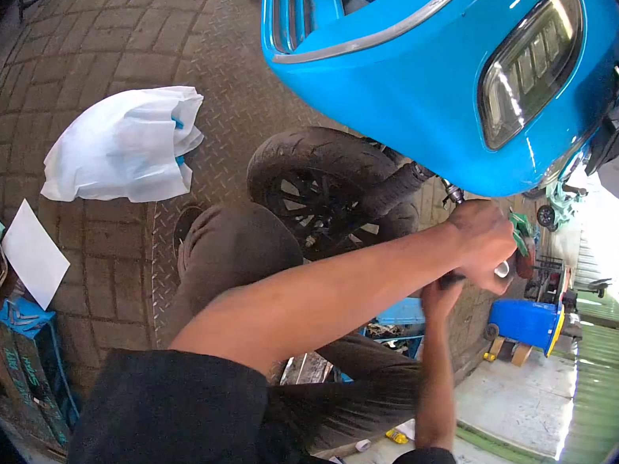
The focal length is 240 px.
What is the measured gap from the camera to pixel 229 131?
0.638 meters

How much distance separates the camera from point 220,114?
1.997 ft

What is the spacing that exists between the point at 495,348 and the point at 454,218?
2.340 meters

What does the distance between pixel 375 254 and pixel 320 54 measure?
7.71 inches

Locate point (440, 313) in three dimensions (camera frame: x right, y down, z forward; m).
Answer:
(0.242, 0.154, 0.389)

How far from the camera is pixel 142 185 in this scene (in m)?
0.454

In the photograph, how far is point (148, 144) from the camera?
0.392 m

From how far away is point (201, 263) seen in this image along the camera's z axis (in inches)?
9.03

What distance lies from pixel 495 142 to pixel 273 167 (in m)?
0.420

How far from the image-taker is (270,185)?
55.5cm

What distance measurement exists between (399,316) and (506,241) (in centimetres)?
69.3

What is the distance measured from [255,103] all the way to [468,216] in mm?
660

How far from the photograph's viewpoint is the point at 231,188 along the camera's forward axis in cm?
67.2

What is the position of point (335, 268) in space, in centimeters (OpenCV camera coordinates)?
(2.1, 3.0, 19.9)

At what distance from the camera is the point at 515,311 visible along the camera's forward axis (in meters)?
1.572

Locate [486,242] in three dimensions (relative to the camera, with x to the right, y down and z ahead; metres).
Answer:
(0.220, 0.015, 0.245)

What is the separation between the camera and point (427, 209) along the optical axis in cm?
53.1
